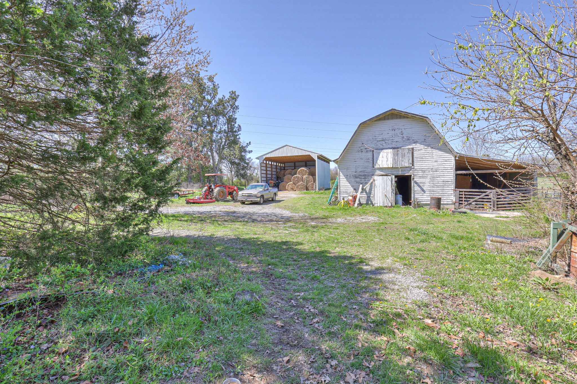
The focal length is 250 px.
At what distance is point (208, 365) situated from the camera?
263 cm

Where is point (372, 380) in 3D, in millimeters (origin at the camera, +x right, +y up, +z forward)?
(840, -1885, 2504)

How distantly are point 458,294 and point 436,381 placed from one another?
2.35m

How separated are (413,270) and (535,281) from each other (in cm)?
199

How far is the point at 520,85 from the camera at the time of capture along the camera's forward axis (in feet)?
10.4

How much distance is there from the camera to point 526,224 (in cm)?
646

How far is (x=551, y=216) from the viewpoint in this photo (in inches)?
215

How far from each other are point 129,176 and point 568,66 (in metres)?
6.77

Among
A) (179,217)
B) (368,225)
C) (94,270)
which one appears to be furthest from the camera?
(179,217)

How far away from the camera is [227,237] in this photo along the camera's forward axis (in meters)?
8.54

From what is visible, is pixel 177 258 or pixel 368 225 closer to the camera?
pixel 177 258

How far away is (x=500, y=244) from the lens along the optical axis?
6609 millimetres

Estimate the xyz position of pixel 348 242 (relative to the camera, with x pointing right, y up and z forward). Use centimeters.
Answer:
(191, -161, 796)

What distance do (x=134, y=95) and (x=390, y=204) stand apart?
15.3 m

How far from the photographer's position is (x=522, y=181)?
15.2 feet

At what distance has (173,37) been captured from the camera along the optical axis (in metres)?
10.0

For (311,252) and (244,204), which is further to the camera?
(244,204)

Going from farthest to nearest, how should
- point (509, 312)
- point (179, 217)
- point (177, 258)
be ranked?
1. point (179, 217)
2. point (177, 258)
3. point (509, 312)

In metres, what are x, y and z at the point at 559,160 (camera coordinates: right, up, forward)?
(4.78, 0.56, 4.40)

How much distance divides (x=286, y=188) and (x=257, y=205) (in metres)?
13.3

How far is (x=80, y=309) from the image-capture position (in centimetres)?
317

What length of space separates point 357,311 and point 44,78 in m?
5.95

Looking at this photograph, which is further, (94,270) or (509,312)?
(94,270)
